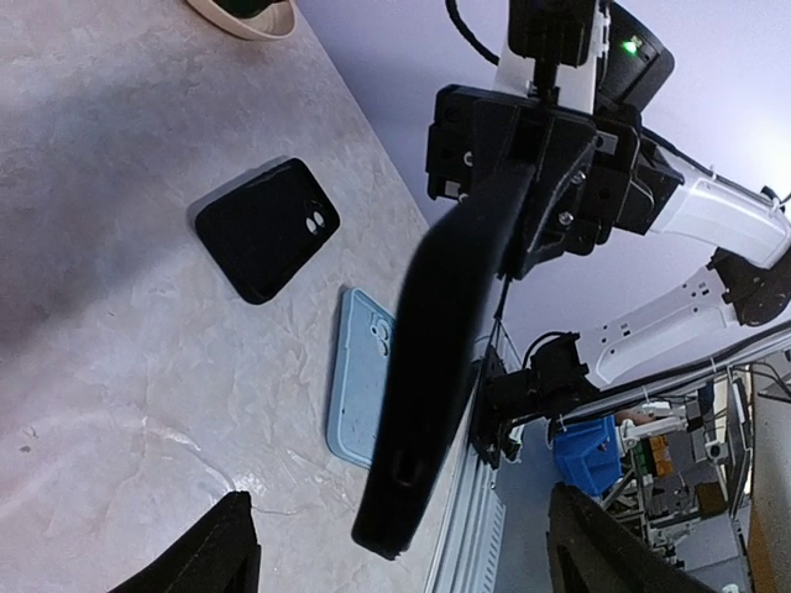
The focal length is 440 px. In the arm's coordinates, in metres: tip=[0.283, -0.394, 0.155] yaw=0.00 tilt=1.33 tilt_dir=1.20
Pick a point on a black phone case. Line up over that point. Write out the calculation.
Black phone case: pixel (265, 227)
Where the gripper would land: (138, 525)
Gap right in the image ≈ 0.030 m
Gap up in the image ≈ 0.217 m
Image right, in the arm's axes = (cos(yaw), sin(yaw)) = (cos(0.00), sin(0.00)) = (1.000, 0.000)
Image up, in the arm's axes = (-sin(yaw), cos(yaw)) = (0.000, 1.000)
Move = gap right * image right + gap up * image up = 0.030 * (1.000, 0.000) + 0.217 * (0.000, 1.000) = (0.030, 0.217) m
Goal = tip + move = (0.283, -0.394) + (0.030, 0.217) = (0.313, -0.177) m
Distance to move = sqrt(0.030^2 + 0.217^2) = 0.219 m
Lined up already (within 0.02 m)? 0.219 >= 0.02, so no
